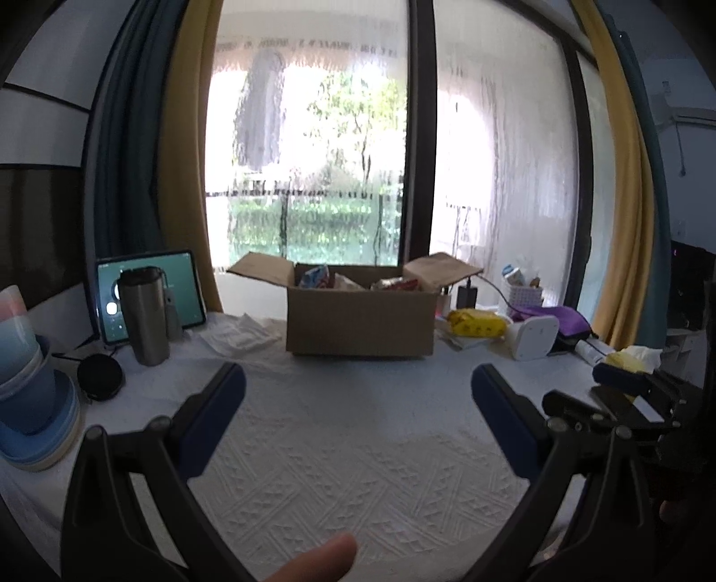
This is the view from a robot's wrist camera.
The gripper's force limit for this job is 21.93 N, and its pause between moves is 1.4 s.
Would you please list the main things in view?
Cardboard box, metal tumbler, tablet-like screen, stacked blue containers, yellow packet, curtains, window, gripper arms

In terms of depth, which comes first from the camera: the spot at pixel (171, 258) or the spot at pixel (258, 290)?
the spot at pixel (171, 258)

Depth of the point at (396, 283) from the viewer, in millimetres?
585 mm

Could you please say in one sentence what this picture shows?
It shows an open cardboard box on a table with a white cloth in front of a large window, with dark gripper arms in the foreground.

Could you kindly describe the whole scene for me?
A table covered with a white textured cloth stands before a large window framed by yellow and dark teal curtains, with greenery visible outside. An open cardboard box holding some packets sits near the back, with a metal tumbler and a lit screen to its left and a yellow packet and other small items to its right. Dark gripper arms and part of a finger appear in the foreground.

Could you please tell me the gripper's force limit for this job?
The gripper's force limit is 21.93 N.

What's the distance from my viewpoint to the open brown cardboard box at (360, 320), in millimetres?
457 mm

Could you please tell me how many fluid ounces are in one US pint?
16 US fluid ounces

Which of these is closer to the viewer: the point at (314, 274) or the white textured tablecloth at (358, 430)?
the white textured tablecloth

